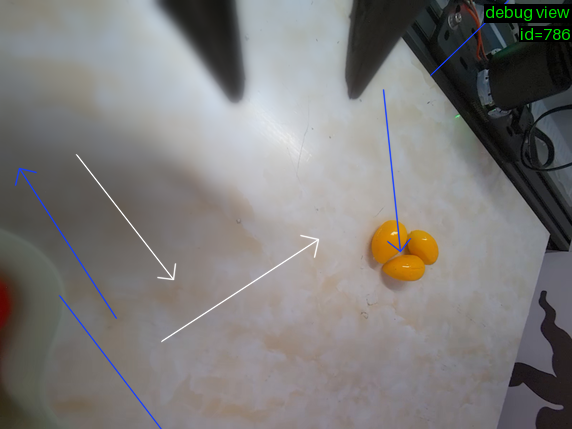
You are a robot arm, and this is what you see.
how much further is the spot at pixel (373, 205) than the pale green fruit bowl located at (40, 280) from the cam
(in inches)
5.2 inches

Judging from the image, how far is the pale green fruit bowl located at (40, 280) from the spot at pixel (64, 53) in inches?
4.8 inches

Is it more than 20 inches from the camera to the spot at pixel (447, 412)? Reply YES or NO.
NO

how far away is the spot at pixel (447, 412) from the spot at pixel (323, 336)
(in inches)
8.1 inches

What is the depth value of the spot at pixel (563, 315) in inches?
13.9 inches

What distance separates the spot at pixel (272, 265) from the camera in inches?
7.3 inches

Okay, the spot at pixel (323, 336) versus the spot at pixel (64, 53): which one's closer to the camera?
the spot at pixel (64, 53)

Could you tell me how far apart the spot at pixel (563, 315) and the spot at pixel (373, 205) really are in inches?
16.0 inches

